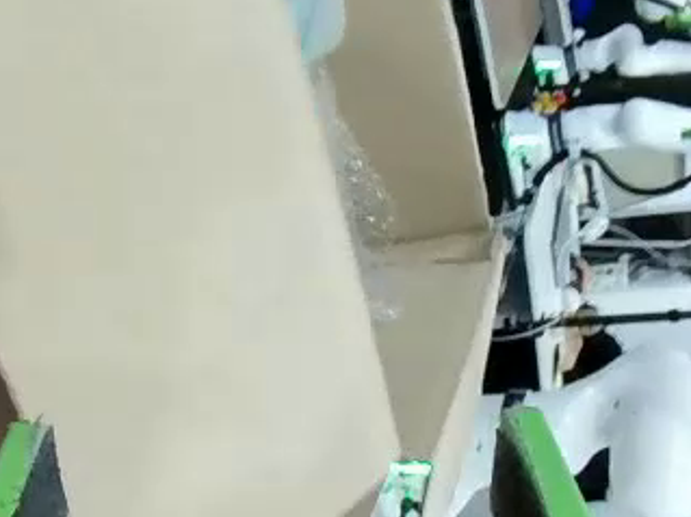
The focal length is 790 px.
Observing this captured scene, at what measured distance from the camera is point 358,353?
11.10 inches

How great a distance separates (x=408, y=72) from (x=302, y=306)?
27.6 cm

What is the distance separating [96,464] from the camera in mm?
202

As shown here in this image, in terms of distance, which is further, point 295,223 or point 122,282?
point 295,223

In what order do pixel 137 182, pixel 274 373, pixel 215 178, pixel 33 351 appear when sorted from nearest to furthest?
pixel 33 351
pixel 137 182
pixel 215 178
pixel 274 373

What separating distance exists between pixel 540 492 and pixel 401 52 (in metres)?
0.405

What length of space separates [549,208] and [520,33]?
528 mm

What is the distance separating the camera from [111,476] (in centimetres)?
20.6

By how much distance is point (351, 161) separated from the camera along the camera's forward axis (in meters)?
0.511

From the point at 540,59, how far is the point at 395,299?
2.370m

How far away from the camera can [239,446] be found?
242 mm

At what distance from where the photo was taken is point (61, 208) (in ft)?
0.622

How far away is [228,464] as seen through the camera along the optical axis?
0.782 feet

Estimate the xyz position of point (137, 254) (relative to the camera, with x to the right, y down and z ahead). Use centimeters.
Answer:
(-5.6, -0.1, 20.8)

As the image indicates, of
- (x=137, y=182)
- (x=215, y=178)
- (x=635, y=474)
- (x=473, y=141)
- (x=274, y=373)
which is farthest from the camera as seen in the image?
(x=635, y=474)

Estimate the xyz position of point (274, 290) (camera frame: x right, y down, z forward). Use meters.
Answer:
(-0.022, 0.010, 0.248)

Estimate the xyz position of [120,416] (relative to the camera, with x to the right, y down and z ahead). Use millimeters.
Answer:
(-61, 44, 207)

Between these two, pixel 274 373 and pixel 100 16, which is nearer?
pixel 100 16

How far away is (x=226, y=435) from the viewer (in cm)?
23.7

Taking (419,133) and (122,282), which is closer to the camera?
(122,282)

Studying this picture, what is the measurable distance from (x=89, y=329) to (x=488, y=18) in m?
1.740

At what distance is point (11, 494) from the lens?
0.368 ft

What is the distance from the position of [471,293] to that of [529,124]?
5.235ft
